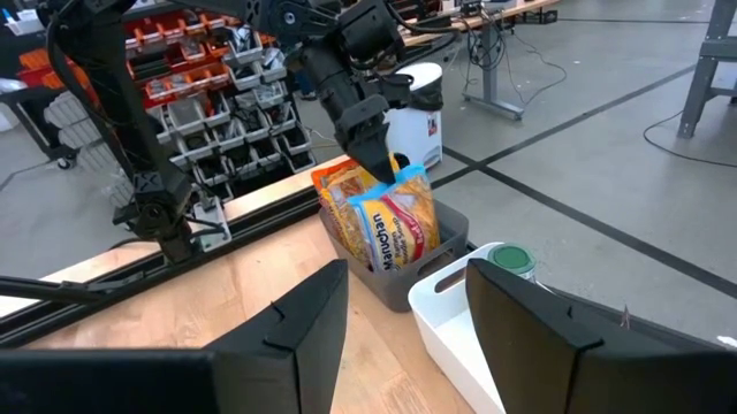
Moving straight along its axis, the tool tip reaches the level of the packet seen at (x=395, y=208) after 35.3 centimeters.
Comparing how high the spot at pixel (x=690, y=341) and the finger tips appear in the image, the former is lower.
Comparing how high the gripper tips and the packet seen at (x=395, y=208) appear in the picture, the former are lower.
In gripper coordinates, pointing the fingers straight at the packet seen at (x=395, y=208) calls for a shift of 2.1 centimeters to the right and 11.1 centimeters down.
